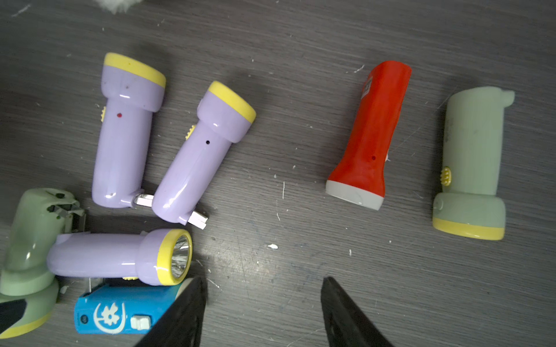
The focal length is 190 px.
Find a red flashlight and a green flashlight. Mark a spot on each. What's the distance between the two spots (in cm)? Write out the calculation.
Red flashlight: at (356, 180), depth: about 16.0 cm
Green flashlight: at (47, 207), depth: about 17.1 cm
Difference across the image: about 26.7 cm
Depth difference = 17.1 - 16.0 = 1.1 cm
Straight-line distance = sqrt(difference across the image^2 + depth difference^2) = sqrt(26.7^2 + 1.1^2) = 26.7 cm
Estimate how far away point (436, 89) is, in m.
0.193
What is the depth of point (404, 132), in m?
0.196
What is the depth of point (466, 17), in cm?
18.8
